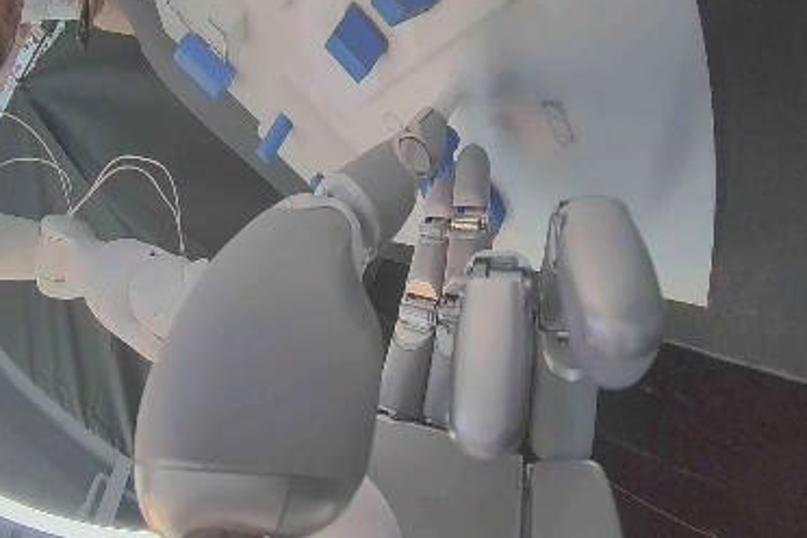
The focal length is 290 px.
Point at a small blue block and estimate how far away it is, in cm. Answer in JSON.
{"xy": [356, 42], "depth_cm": 11.4}
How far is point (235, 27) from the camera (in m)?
0.18
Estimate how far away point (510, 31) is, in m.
0.09
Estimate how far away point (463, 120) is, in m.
0.14
